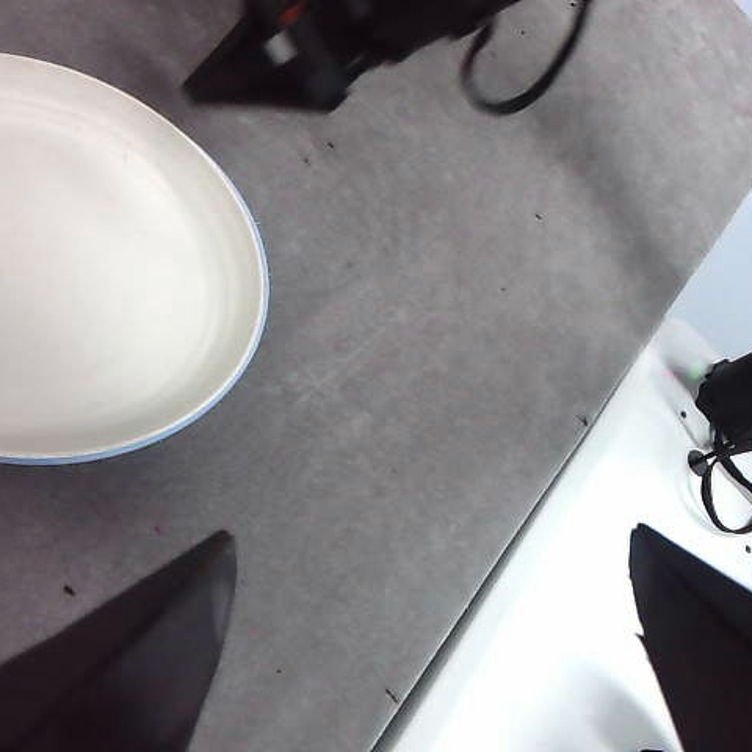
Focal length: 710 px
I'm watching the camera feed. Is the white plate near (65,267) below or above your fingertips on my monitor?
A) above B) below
A)
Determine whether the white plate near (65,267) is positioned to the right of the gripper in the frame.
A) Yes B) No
B)
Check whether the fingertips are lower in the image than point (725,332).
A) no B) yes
B)
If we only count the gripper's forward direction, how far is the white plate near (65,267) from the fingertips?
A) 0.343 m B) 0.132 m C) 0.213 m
C)
